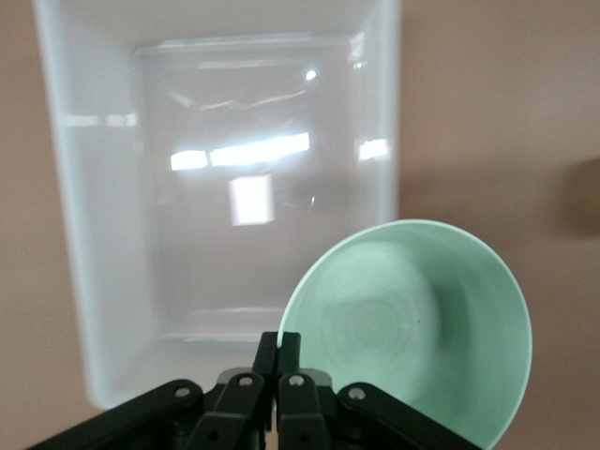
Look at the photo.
How far is the surface at x=562, y=18 away from the surface at x=388, y=218? [centimetres] A rough figure will do. Reply in plain English. -> Around 23 centimeters, point to point.
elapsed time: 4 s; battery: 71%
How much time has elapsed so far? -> 4 s
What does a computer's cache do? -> It keeps frequently used data close at hand so it can be accessed faster.
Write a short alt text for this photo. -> A black gripper is at the edge of a round green bowl beside a clear plastic bin on a brown surface.
What depth does the camera see the bin located at x=103, y=233 at? [centimetres] A rough figure will do. Reply in plain English. -> Close to 32 centimeters.
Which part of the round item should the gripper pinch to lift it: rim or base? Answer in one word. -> Rim
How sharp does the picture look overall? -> Somewhat soft and blurry
What distance is the surface at x=494, y=313 from the camera at? [centimetres] A rough figure will do. Reply in plain English. -> 18 centimeters.
